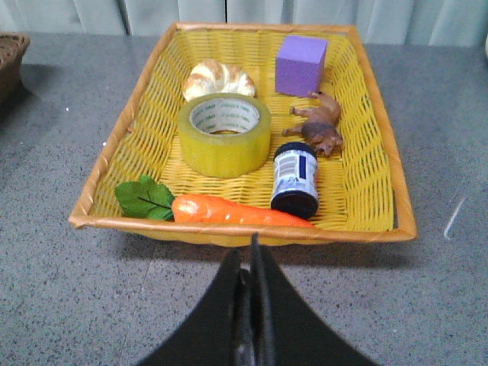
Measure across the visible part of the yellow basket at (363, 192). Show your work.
Physical span ≈ 29.6 cm
Opposite edges: (111, 133), (393, 137)
Span in pixels = sqrt((393 - 111)^2 + (137 - 133)^2) = 282 px
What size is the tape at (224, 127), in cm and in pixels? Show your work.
Physical span ≈ 10.3 cm
Opposite edges: (178, 135), (270, 135)
Span in pixels = 270 - 178 = 92 px
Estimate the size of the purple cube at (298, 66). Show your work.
Physical span ≈ 8.3 cm
Opposite edges: (294, 95), (304, 37)
Span in pixels = sqrt((304 - 294)^2 + (95 - 37)^2) = 59 px
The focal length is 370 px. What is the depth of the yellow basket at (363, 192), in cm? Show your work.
Distance = focal length * physical span / span in pixels = 370 * 29.6 / 282 = 38.8 cm
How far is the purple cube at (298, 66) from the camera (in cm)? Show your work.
Distance = focal length * physical span / span in pixels = 370 * 8.3 / 59 = 52.1 cm
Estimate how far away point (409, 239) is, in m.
0.304
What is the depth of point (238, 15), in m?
0.691
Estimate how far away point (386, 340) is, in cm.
30.7
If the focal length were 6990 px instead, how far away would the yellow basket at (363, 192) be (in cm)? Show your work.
Distance = focal length * physical span / span in pixels = 6990 * 29.6 / 282 = 733.7 cm
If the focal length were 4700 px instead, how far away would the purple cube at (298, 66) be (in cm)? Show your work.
Distance = focal length * physical span / span in pixels = 4700 * 8.3 / 59 = 661.2 cm
